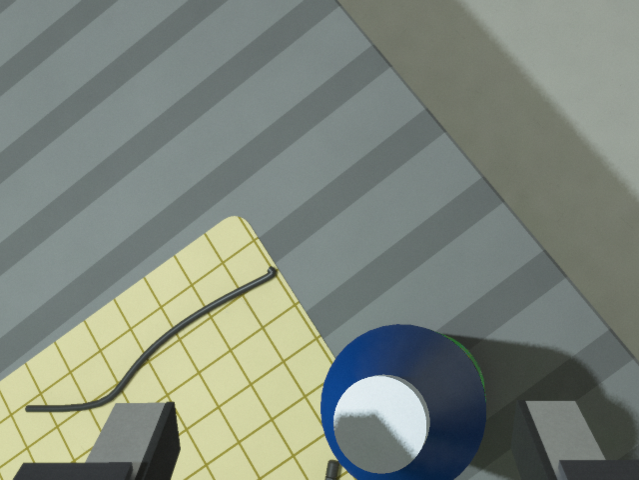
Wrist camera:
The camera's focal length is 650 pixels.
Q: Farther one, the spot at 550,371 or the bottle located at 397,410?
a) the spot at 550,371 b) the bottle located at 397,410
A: a)
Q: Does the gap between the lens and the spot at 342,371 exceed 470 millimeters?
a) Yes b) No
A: b)
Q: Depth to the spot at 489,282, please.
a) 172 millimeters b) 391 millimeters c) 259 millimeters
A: b)
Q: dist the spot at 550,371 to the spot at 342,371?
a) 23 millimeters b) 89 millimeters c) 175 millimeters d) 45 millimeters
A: c)
